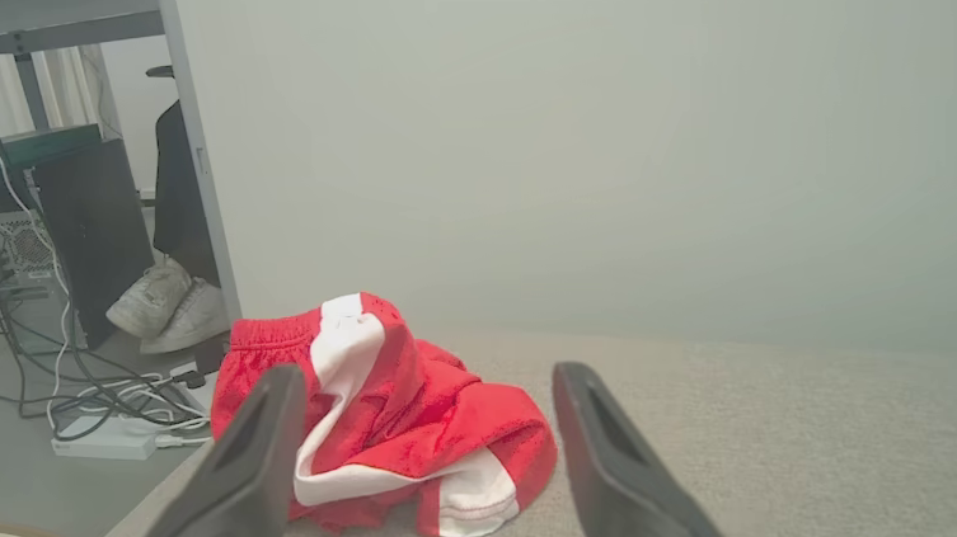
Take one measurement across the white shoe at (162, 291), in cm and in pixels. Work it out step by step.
True size: about 17.5 cm
Edges: (124, 331), (184, 270)
Size in the image = sqrt((184 - 124)^2 + (331 - 270)^2) = 86 px
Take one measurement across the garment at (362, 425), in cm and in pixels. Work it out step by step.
True size: about 16.8 cm
Edges: (231, 338), (507, 520)
Size in the image = sqrt((507 - 231)^2 + (520 - 338)^2) = 331 px
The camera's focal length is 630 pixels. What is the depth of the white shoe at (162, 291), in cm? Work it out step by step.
Distance from the camera = focal length * true size / size in the image = 630 * 17.5 / 86 = 128.2 cm
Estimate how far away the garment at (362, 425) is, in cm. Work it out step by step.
Distance from the camera = focal length * true size / size in the image = 630 * 16.8 / 331 = 32.0 cm
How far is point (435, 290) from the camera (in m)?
0.851
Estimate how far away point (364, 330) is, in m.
0.289
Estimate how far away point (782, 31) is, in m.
0.639
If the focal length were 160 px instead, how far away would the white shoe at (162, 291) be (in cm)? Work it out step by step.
Distance from the camera = focal length * true size / size in the image = 160 * 17.5 / 86 = 32.6 cm
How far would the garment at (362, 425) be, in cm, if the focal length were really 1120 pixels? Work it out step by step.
Distance from the camera = focal length * true size / size in the image = 1120 * 16.8 / 331 = 56.8 cm
